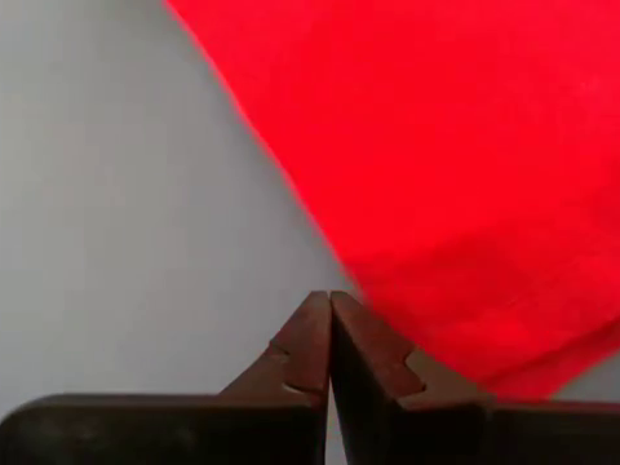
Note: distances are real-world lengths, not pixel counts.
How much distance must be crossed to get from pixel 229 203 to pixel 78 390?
0.351 feet

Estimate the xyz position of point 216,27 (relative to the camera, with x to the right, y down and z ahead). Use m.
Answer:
(-0.030, -0.064, 0.132)

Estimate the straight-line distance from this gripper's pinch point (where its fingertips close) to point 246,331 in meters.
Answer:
0.03

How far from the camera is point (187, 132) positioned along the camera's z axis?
14.2cm

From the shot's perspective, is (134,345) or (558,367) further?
(134,345)

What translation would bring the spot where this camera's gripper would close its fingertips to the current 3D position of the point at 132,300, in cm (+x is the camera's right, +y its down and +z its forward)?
(-7.1, 0.6, 4.4)

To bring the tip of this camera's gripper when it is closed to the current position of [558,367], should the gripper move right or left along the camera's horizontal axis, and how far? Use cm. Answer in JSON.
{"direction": "right", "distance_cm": 5.1}

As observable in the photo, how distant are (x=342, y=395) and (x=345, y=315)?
0.056 feet

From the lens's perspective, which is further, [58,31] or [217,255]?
[58,31]

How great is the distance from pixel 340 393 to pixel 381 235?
0.04m

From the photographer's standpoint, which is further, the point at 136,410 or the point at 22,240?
the point at 22,240

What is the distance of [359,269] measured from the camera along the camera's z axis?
11.2 centimetres

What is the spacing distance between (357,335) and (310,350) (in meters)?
0.01

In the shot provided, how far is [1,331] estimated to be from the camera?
19.6 cm

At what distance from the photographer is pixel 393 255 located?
4.26 inches

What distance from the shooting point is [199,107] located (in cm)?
14.0

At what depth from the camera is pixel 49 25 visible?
0.18 metres

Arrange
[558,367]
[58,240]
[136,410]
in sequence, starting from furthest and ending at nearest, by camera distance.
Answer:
[58,240] → [558,367] → [136,410]

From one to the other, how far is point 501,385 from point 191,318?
0.09 meters

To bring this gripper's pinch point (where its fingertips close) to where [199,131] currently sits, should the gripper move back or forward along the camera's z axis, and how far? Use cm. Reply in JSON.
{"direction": "forward", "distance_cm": 3.0}

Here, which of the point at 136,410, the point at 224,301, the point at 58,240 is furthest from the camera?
the point at 58,240

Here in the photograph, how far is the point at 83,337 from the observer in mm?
166

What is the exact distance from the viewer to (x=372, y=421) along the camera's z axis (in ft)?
0.23

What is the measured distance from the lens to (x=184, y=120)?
5.62 inches

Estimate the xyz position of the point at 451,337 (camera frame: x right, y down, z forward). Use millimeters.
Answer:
(35, 26, 106)

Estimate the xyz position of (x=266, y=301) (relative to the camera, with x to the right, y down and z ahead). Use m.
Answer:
(-0.013, 0.020, 0.125)
